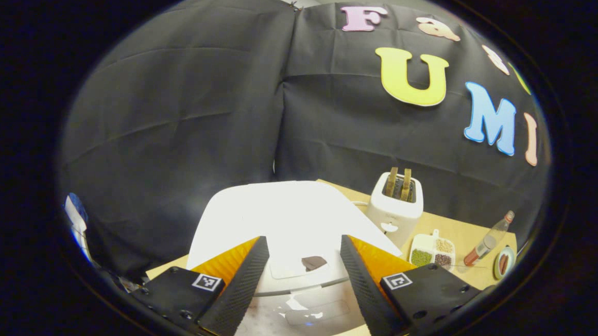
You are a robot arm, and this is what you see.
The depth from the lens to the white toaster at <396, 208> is 0.316 meters.
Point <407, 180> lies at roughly 0.361 meters from the camera.
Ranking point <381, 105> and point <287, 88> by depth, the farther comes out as point <287, 88>.
